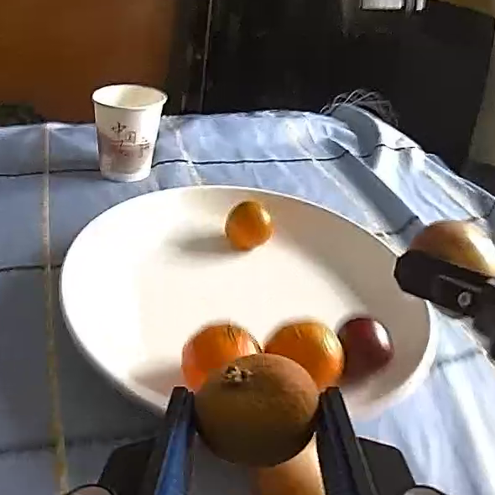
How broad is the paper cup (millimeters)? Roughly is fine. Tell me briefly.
The paper cup measures 60mm across.
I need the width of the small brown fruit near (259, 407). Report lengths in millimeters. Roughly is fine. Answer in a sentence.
To grasp the small brown fruit near (259, 407), the gripper must open about 27mm.
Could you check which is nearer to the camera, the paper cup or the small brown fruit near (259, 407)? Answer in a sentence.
Of the paper cup and the small brown fruit near (259, 407), the lower depth value goes to the small brown fruit.
